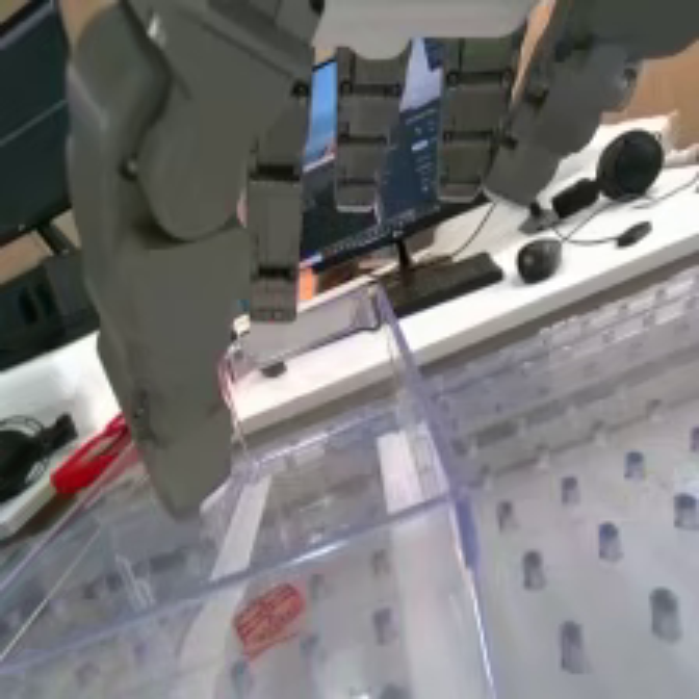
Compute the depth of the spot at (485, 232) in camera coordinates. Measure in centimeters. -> That's 108.9 cm.
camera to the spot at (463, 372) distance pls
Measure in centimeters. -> Looks like 28.2 cm.
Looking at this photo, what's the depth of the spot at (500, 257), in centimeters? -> I'd estimate 83.3 cm.
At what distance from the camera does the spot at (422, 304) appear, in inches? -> Around 28.8 in.
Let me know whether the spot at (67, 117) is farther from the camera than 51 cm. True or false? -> True
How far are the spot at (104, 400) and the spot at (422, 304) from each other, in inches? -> Estimated: 26.9 in.
